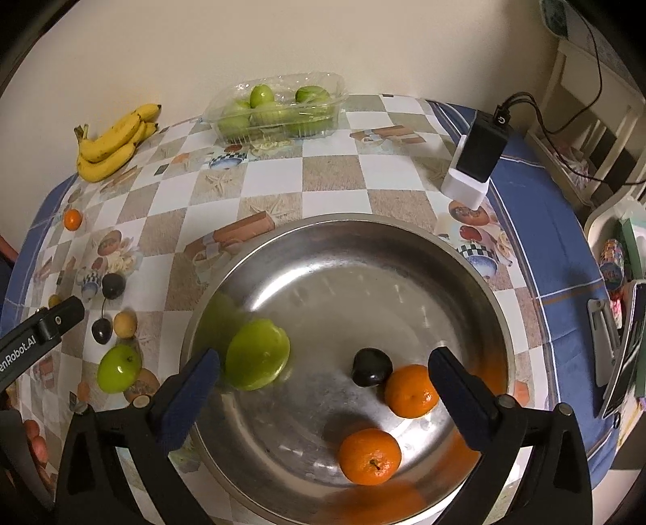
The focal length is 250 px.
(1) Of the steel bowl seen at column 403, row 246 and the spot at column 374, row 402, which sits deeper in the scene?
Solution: steel bowl seen at column 403, row 246
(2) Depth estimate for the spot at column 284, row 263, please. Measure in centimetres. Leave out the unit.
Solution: 19.3
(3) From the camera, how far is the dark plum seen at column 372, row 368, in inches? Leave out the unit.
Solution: 5.8
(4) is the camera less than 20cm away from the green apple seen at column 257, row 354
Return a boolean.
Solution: true
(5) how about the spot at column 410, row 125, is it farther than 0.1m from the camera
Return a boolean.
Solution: true
